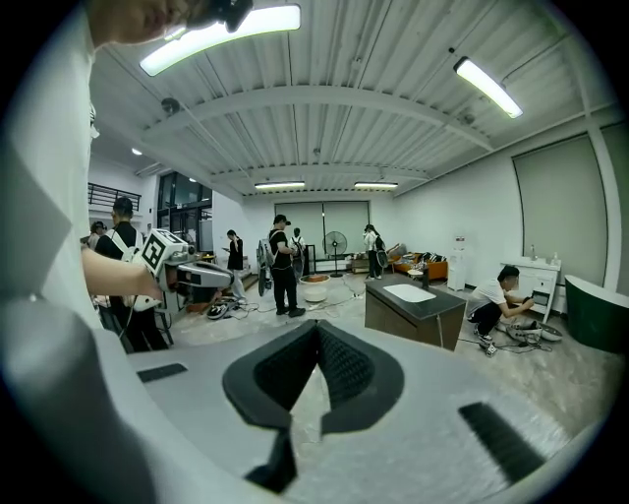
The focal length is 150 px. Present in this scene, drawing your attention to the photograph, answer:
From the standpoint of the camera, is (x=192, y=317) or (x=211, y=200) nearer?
(x=192, y=317)

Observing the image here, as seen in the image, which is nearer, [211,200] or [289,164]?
[289,164]

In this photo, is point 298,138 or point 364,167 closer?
point 298,138

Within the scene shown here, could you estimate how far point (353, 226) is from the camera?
5476 millimetres

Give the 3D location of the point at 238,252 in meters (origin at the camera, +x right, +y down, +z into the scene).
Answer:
(-1.636, 0.120, 2.921)

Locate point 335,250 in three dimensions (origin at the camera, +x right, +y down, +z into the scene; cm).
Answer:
(65.0, 12.3, 486.5)

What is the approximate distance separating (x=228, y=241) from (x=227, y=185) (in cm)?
213.4

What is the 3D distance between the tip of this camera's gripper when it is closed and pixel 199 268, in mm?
256

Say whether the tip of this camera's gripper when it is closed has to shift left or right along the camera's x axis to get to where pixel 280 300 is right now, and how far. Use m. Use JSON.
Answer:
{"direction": "left", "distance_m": 0.569}

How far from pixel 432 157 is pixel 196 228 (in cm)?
823.9

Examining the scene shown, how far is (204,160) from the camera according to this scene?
2.340 meters

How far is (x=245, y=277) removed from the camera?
4.584 m

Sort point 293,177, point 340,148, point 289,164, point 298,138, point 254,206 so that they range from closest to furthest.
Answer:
1. point 298,138
2. point 340,148
3. point 289,164
4. point 293,177
5. point 254,206

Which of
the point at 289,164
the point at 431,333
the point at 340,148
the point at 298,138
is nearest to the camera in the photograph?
the point at 431,333

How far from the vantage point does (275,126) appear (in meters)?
1.815

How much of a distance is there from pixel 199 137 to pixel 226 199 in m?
3.655

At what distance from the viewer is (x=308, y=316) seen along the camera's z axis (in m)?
2.290

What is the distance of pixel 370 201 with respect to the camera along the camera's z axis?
17.439 feet

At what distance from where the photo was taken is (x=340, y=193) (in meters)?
5.241

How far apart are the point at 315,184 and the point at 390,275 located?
3677mm

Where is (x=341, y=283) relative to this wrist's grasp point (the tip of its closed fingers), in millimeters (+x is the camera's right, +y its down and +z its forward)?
(714, 949, 3903)

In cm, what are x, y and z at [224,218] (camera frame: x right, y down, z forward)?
(-341.2, -107.3, 499.0)

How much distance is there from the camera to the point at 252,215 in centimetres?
509.5

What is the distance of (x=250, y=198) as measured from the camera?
5048 millimetres

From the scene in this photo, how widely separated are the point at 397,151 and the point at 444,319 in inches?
121.66

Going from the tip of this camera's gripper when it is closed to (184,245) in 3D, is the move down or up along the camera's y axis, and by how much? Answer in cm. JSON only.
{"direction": "up", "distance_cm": 5.5}

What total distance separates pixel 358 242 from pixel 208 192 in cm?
648.7
